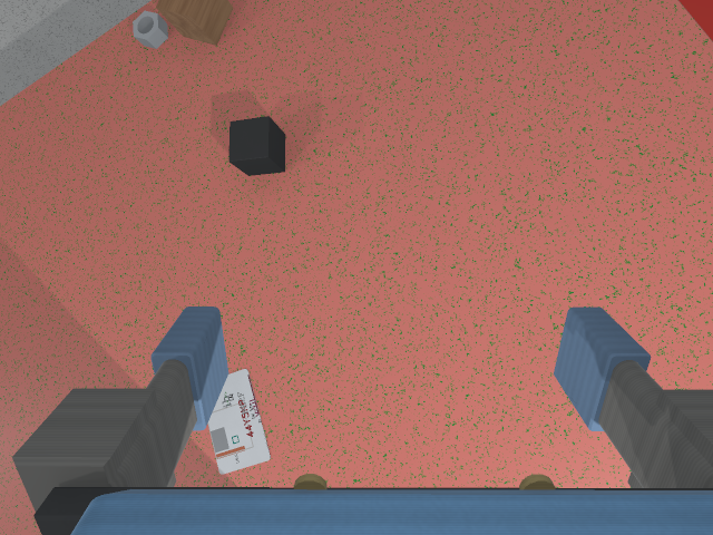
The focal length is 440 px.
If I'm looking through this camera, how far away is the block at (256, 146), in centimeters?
40.7 cm
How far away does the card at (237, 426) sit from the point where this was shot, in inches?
16.3 in
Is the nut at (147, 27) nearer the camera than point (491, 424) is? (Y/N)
N
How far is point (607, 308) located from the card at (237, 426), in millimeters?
340 mm
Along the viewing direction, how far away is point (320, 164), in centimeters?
43.3 cm
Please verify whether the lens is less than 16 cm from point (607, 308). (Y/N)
N
